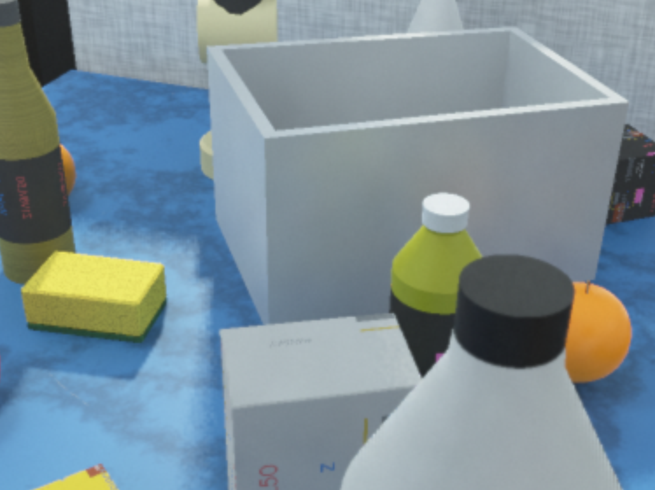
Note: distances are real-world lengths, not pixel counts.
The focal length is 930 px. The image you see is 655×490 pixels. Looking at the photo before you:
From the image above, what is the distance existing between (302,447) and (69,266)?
0.389 meters

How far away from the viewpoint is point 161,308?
0.770 metres

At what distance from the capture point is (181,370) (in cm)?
70.6

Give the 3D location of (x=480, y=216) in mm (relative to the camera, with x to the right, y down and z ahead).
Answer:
(124, -23, 749)

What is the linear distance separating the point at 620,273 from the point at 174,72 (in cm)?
66.7

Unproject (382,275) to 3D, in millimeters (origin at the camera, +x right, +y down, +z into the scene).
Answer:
(44, 25, 748)

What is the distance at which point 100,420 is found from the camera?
65.7 centimetres

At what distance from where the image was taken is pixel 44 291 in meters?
0.727

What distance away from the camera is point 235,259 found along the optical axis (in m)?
0.838

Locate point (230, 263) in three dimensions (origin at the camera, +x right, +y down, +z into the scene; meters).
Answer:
(-0.086, 0.016, 0.838)

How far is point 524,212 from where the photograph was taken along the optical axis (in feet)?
2.496

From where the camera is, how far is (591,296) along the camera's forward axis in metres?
0.669

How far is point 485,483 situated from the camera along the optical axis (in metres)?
0.238

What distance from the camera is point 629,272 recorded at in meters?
0.835
